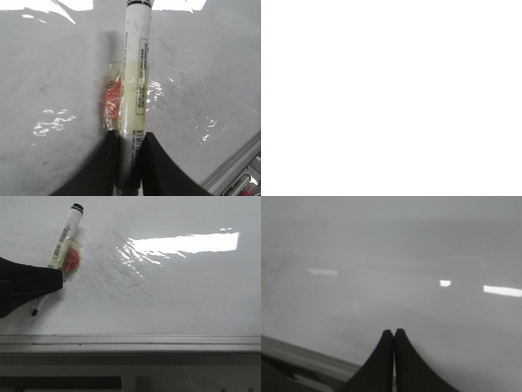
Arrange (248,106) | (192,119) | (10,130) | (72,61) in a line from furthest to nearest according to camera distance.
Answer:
(248,106) > (192,119) > (72,61) > (10,130)

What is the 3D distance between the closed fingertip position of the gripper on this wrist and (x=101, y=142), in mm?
17

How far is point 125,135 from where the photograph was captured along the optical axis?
10.1 centimetres

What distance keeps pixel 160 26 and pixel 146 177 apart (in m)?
0.122

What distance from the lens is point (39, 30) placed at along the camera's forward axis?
0.105 metres

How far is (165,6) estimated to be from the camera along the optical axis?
0.586ft

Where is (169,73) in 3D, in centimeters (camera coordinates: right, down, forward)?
(3.2, -1.3, 16.6)

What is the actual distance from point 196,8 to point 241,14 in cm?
11.3

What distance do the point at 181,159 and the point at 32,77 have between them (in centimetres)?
12.0

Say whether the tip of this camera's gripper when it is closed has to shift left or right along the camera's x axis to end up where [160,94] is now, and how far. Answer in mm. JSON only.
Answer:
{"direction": "right", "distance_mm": 23}

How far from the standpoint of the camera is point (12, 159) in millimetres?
91

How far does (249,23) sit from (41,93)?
0.307 metres

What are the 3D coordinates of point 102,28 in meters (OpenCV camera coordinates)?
(-0.018, -0.039, 0.129)

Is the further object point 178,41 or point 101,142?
point 178,41

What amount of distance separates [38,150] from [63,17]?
0.073 m

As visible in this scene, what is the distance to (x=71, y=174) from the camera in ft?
0.345

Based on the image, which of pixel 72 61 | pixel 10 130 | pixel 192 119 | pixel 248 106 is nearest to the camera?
pixel 10 130

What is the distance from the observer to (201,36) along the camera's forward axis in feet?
0.680

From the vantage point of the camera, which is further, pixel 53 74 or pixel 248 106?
pixel 248 106

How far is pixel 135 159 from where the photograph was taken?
0.100 m

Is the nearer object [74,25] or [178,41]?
[74,25]

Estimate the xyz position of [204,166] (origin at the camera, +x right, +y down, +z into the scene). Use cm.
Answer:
(6.5, 6.7, 17.7)

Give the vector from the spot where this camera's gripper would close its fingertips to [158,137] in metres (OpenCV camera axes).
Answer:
(0.020, 0.001, 0.030)

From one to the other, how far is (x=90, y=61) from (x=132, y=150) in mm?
57

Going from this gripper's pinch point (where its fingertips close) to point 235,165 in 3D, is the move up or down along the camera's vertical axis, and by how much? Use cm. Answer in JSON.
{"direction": "down", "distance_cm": 4.5}

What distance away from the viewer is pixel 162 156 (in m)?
0.088

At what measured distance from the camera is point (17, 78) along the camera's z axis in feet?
0.315
